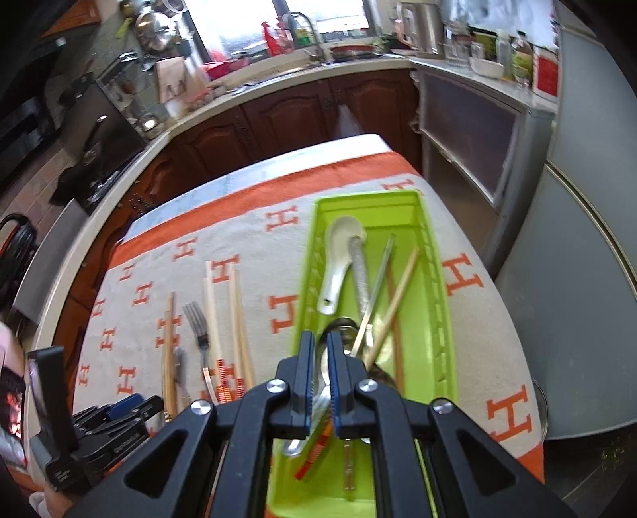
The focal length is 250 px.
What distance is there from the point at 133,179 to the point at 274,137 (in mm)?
599

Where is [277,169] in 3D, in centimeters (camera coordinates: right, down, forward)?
(-8.2, -20.5, 43.7)

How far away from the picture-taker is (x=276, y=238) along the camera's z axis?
0.31m

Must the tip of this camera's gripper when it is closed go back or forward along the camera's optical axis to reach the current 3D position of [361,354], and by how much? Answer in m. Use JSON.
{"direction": "forward", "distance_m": 0.062}

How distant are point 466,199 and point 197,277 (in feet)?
2.81

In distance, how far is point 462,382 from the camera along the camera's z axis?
0.16m

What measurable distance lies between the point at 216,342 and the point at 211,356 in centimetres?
1.7

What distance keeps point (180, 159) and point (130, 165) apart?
295mm

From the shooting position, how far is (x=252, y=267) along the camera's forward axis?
0.959 ft

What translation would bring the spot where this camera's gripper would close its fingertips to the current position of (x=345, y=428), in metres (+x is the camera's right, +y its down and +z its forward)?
(0.007, 0.013, -0.063)

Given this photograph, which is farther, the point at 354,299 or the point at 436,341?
the point at 354,299

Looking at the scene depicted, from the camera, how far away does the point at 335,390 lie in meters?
0.08

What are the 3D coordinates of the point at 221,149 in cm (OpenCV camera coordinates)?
(-43.3, -55.7, 91.7)

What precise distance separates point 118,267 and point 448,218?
629 millimetres

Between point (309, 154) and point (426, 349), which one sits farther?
point (309, 154)

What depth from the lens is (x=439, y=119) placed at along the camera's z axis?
681mm

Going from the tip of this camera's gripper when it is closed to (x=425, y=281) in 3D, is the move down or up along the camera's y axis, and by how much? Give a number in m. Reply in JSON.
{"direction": "up", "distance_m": 0.030}

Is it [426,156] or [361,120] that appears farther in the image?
[426,156]

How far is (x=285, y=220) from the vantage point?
1.080 ft

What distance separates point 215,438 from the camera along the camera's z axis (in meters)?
0.06

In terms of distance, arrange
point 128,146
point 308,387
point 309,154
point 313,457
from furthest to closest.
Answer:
point 128,146
point 309,154
point 313,457
point 308,387

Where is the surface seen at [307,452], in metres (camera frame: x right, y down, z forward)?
(-0.009, 0.133, 0.147)

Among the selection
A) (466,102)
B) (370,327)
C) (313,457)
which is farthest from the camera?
(466,102)

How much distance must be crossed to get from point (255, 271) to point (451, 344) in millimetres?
227

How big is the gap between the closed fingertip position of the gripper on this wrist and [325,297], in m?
0.09

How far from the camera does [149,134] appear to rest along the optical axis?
2.686ft

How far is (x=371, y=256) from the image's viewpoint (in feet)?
0.85
